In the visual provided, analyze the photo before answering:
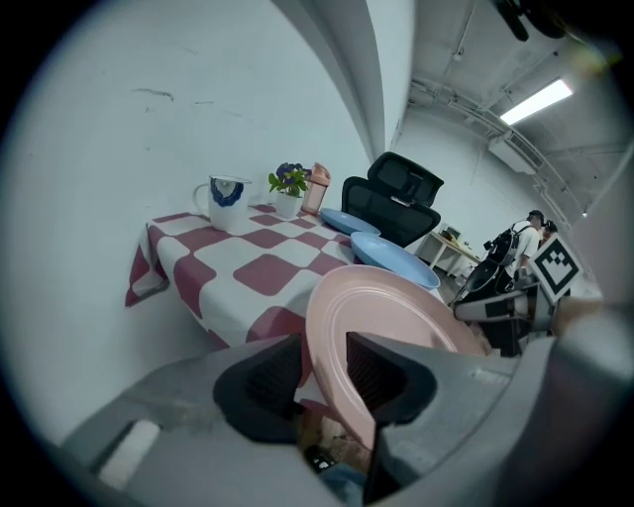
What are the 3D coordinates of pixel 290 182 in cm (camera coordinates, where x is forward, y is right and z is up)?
(37.0, -7.7, 19.7)

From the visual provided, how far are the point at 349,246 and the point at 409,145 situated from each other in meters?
3.305

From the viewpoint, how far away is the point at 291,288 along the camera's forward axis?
0.599ft

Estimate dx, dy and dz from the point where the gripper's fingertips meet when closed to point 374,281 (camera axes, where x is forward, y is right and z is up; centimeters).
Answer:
(6.8, 6.1, 2.2)

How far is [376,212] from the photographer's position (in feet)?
2.313

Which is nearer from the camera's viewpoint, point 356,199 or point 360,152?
point 356,199

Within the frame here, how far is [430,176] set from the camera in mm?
472

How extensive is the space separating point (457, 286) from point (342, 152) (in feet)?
11.123

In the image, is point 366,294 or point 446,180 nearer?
point 366,294

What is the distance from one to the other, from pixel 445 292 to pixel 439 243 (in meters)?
1.147

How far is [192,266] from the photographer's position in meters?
0.150

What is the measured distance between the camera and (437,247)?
2.672 meters

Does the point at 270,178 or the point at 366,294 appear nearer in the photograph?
the point at 366,294

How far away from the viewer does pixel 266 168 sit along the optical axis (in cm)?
42.2

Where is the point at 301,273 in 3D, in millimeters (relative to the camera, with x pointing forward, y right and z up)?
(216, -26, -25)

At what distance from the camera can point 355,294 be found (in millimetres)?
158

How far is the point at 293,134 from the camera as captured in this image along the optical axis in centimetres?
43.7

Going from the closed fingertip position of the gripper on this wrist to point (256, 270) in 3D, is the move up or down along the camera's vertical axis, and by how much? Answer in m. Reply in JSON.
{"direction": "up", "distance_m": 0.034}

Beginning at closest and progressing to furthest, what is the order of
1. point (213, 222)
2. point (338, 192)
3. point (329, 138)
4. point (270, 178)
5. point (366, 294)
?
point (366, 294), point (213, 222), point (270, 178), point (329, 138), point (338, 192)

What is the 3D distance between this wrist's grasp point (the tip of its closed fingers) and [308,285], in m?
0.092

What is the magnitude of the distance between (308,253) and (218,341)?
20.0cm

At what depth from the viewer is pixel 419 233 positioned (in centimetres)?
71.3

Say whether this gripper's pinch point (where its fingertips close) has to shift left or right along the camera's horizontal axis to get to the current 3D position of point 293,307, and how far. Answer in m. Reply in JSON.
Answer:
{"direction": "left", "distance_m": 0.036}

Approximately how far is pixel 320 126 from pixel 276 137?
0.945ft

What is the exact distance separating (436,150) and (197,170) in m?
3.642

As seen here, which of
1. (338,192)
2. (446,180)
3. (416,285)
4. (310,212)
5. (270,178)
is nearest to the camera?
(416,285)

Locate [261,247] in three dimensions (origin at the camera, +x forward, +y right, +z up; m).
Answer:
(0.243, -0.099, 0.016)
